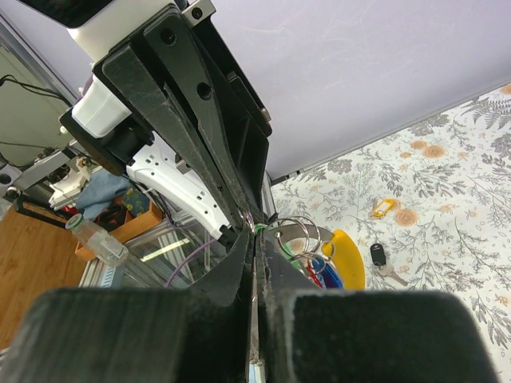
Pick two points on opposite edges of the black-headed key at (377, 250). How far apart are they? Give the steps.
Real size ≈ 4.6 cm
Endpoints: (375, 242), (381, 267)
Size in the image = sqrt((381 - 375)^2 + (267 - 242)^2) = 26 px
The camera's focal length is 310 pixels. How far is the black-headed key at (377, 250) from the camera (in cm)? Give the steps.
Distance = focal length * real size / size in the image = 310 * 4.6 / 26 = 54.8 cm
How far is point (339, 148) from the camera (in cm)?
83.4
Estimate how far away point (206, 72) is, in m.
0.165
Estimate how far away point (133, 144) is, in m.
0.511
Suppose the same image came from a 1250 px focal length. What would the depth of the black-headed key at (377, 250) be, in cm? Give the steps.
Distance = focal length * real size / size in the image = 1250 * 4.6 / 26 = 221.2 cm
